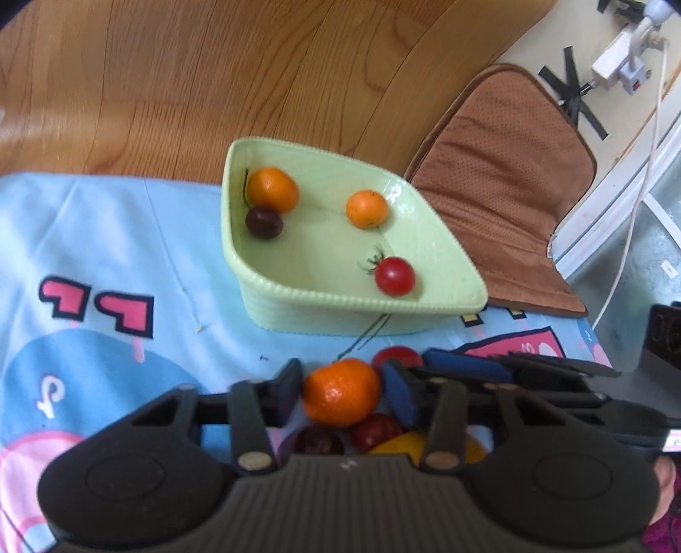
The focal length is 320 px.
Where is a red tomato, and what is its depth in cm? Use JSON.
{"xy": [396, 277], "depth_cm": 22.5}
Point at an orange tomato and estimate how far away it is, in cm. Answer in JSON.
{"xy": [367, 210], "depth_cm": 26.6}
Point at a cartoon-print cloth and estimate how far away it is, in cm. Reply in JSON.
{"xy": [114, 271], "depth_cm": 15.2}
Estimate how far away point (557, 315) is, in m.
0.368
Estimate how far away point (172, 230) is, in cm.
19.2
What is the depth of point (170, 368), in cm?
13.6
